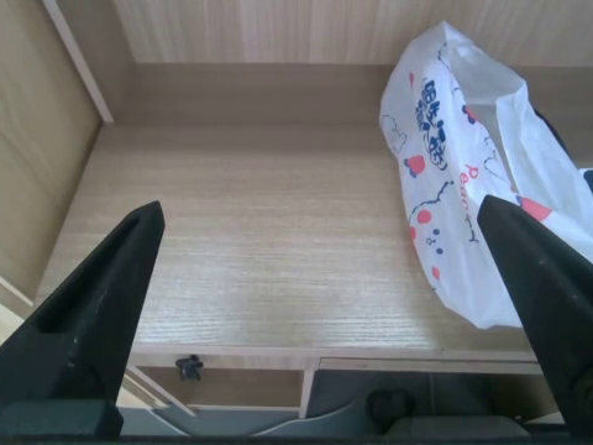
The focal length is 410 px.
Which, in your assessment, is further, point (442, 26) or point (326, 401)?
point (326, 401)

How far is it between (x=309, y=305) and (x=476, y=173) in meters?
0.200

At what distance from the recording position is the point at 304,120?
0.578 metres

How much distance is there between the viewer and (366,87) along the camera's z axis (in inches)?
24.56

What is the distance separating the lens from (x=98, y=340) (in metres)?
0.082

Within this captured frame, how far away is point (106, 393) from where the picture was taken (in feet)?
0.285

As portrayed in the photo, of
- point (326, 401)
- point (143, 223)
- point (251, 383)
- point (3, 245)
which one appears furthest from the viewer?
point (326, 401)

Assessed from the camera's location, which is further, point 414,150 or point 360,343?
point 414,150

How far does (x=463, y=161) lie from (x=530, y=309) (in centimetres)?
29.9

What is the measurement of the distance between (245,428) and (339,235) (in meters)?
0.716

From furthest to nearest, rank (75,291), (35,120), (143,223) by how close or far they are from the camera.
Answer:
1. (35,120)
2. (143,223)
3. (75,291)

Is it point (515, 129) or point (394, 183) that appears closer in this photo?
point (515, 129)

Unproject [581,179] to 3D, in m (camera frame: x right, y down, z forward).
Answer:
(0.277, -0.041, 0.413)

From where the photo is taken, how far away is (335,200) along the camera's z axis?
0.499 meters

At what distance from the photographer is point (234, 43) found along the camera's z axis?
61.8 cm

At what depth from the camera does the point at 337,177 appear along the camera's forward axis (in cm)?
52.0

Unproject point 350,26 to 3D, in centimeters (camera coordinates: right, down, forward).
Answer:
(7.6, -28.1, 59.9)

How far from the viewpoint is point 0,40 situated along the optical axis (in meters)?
0.381

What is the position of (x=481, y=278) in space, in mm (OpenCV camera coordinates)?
(157, 48, 359)

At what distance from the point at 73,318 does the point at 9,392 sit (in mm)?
19

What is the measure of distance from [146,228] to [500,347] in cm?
39.6

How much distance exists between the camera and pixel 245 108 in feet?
1.932

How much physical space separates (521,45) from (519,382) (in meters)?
0.700
